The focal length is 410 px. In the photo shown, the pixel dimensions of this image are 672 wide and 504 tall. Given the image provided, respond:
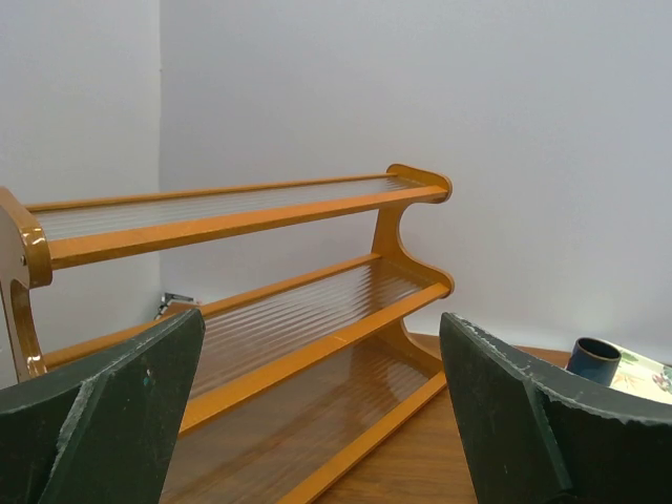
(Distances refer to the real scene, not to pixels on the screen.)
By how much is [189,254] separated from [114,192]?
0.213 m

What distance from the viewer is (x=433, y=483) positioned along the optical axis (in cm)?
47.0

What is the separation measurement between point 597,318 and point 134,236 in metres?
0.843

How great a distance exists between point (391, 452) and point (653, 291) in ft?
2.067

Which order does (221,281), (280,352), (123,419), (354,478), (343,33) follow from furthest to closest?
(221,281), (343,33), (354,478), (280,352), (123,419)

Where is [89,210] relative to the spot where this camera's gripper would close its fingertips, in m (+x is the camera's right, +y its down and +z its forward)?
(-0.184, -0.059, 0.160)

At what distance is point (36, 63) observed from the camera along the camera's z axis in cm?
37.8

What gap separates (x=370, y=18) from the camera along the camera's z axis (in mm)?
606

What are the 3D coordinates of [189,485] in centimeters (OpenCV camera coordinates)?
(-15.8, 23.8, 41.8)

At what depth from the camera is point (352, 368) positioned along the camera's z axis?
62.3 cm

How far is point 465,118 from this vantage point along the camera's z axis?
2.163 feet

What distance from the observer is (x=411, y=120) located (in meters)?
0.660

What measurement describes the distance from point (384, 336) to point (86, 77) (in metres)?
0.543

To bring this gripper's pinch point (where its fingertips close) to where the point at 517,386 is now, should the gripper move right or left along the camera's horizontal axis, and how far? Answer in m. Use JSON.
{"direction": "right", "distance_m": 0.045}

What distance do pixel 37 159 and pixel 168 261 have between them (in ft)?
1.211

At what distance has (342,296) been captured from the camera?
530mm

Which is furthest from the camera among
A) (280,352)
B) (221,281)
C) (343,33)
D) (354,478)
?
(221,281)

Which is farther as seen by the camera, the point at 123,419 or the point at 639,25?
the point at 639,25

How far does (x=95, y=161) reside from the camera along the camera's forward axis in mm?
493

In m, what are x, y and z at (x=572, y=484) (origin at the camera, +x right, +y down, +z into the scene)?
(0.037, 0.037, 0.066)

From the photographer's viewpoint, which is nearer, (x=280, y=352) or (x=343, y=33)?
(x=280, y=352)

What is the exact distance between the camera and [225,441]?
468mm

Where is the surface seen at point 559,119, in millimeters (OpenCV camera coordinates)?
(352, -222, 661)

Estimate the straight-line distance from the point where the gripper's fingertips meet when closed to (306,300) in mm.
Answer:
361

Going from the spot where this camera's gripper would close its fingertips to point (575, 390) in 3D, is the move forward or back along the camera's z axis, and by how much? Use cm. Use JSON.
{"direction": "back", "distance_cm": 6.8}
